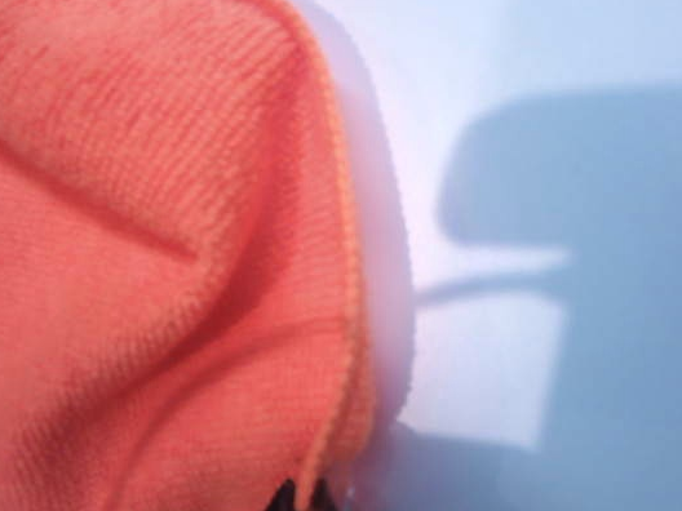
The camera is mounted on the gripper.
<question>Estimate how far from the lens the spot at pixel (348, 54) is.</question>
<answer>approx. 11 cm</answer>
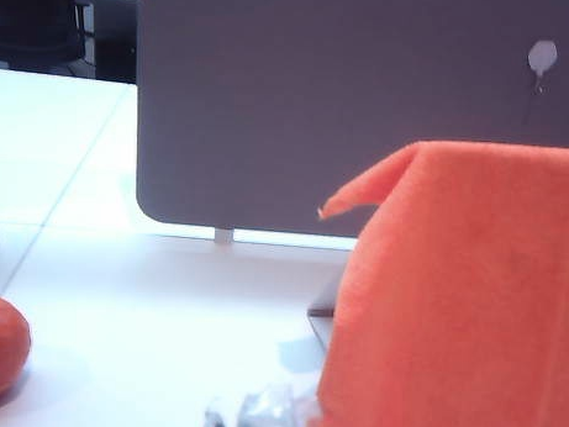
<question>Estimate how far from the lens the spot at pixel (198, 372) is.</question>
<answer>approx. 45 cm</answer>
